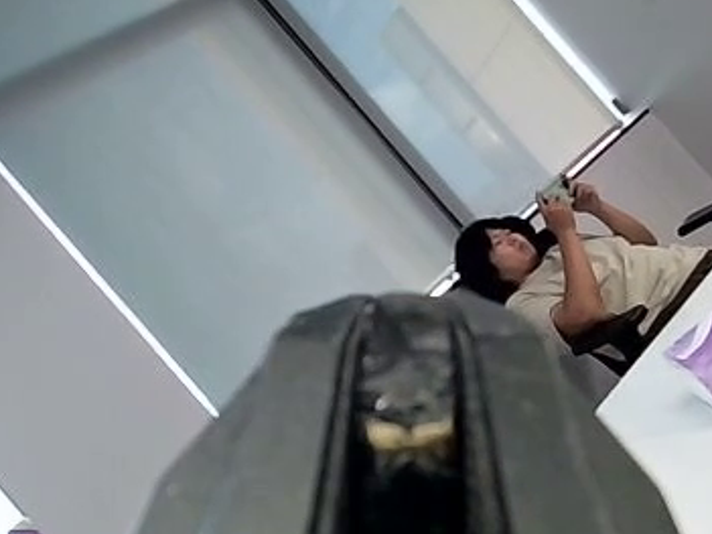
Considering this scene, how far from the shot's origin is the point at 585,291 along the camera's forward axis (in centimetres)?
150.5

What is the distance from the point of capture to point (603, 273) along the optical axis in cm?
157.0

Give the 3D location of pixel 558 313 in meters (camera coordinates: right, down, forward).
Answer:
(0.519, 0.119, 1.542)

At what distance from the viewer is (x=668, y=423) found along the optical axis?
670 millimetres

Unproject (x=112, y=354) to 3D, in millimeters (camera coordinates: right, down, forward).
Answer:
(-629, 228, 1627)

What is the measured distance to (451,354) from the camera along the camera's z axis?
0.252ft

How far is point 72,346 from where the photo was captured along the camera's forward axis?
5.269ft

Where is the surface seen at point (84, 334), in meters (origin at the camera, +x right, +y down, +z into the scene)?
(-0.698, 0.174, 1.623)

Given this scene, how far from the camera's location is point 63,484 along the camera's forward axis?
149.8cm

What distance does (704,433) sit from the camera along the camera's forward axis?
0.601 meters

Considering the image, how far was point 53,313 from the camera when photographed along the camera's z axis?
1.617 metres

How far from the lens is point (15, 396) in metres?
1.533
